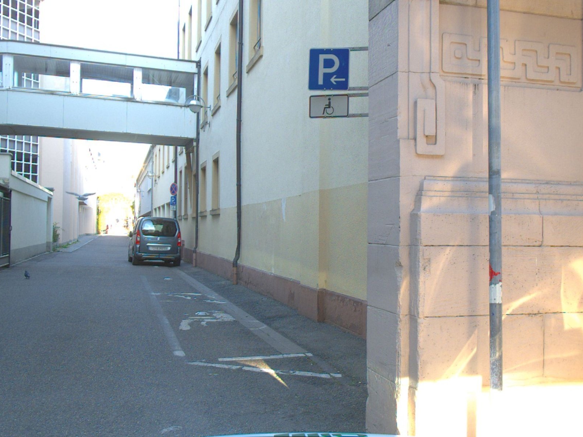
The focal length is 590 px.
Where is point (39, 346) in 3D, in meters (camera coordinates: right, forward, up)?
(-2.74, 6.38, -1.33)

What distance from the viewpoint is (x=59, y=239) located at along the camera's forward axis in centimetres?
3615

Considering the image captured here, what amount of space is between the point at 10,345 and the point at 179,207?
73.2ft

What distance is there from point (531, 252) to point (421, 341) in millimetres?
750

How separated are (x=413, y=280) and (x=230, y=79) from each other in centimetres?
1341

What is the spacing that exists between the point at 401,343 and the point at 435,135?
1062mm

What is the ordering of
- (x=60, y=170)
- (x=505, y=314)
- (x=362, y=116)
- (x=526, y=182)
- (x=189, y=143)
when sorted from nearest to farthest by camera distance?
(x=505, y=314) → (x=526, y=182) → (x=362, y=116) → (x=189, y=143) → (x=60, y=170)

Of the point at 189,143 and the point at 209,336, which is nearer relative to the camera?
the point at 209,336

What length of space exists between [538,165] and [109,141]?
69.4ft

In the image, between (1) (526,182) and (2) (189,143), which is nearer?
(1) (526,182)

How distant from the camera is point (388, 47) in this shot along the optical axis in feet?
10.7

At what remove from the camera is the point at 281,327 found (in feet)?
25.7

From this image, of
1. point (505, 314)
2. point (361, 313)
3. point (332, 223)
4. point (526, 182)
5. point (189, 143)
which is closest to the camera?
point (505, 314)

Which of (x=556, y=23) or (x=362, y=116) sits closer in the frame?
(x=556, y=23)

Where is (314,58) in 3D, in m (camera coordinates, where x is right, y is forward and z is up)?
(0.22, 5.60, 1.45)

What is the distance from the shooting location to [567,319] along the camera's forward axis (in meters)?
3.19

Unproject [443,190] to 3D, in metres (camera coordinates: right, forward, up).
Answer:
(0.79, 3.06, 0.14)

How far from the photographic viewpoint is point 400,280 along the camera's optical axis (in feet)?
10.3

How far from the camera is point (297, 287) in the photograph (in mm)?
9333

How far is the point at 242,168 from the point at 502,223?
36.0ft

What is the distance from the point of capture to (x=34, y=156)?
3644 centimetres

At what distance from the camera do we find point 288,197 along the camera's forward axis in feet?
33.0

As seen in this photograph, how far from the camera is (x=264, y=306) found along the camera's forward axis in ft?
32.9
